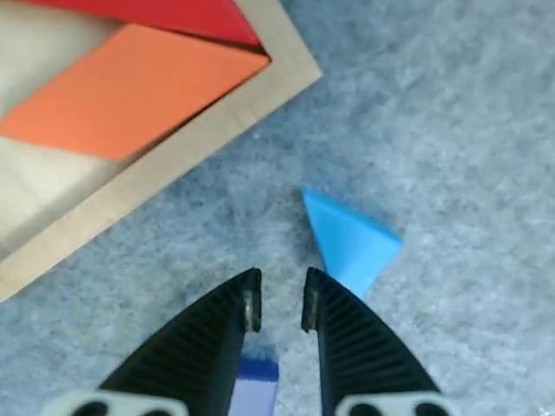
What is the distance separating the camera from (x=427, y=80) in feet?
0.363

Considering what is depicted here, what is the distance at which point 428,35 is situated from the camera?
106 millimetres

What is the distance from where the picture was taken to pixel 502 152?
11.9 centimetres

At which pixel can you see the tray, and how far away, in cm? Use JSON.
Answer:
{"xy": [173, 152], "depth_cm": 10.7}

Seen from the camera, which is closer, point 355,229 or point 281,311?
point 355,229

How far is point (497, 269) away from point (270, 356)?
0.085 metres

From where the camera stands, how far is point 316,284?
114 mm

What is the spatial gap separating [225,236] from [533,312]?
11.3 centimetres

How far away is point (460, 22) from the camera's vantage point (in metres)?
0.106

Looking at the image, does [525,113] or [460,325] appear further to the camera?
[460,325]

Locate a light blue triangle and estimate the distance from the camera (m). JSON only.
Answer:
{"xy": [350, 237], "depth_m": 0.117}

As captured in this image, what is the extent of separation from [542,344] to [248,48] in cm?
14.7

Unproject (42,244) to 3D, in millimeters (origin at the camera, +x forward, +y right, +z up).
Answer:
(118, -73, -11)

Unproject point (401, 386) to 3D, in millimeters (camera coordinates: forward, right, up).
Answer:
(80, 23, -36)

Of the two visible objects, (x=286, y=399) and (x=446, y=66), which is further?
(x=286, y=399)

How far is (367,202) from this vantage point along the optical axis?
4.85 inches

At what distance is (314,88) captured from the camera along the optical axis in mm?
111

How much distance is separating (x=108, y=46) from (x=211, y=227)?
58 millimetres

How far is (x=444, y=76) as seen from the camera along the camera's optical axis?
0.362 ft
